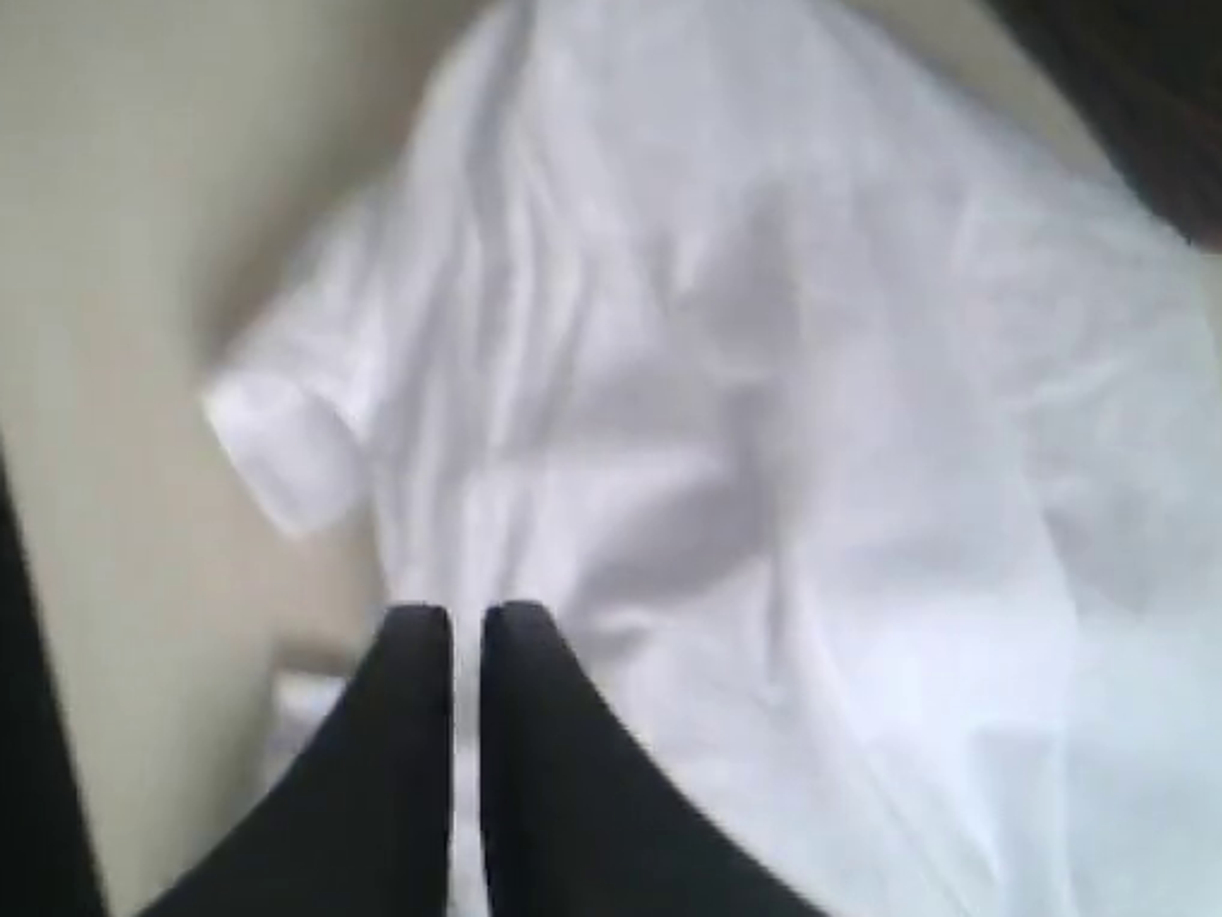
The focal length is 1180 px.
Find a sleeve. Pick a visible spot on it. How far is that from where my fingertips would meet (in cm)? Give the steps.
Where the fingertips would meet: at (472, 702), depth ≈ 12.0 cm
Sleeve: at (294, 402), depth ≈ 32.8 cm
Ahead = object depth - fingertip depth = 32.8 - 12.0 = 20.8 cm
Right of the fingertips ≈ -4.7 cm
Down from the fingertips ≈ -2.5 cm
Straight-line distance = √(ahead² + right² + down²) = √(20.8² + (-4.7)² + (-2.5)²) = 21.5 cm
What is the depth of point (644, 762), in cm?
8.7
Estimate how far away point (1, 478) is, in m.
0.40
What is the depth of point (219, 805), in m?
0.32
